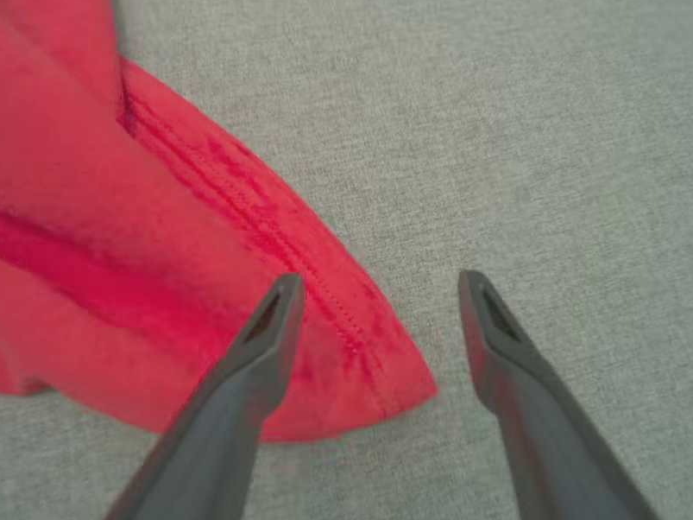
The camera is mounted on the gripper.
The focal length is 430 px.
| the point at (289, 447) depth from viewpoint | 13.3cm. |
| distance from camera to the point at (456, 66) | 18.0cm. |
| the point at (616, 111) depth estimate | 17.1cm. |
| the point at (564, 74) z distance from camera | 17.9cm. |
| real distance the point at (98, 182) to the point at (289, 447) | 9.9cm. |
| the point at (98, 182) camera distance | 13.0cm. |
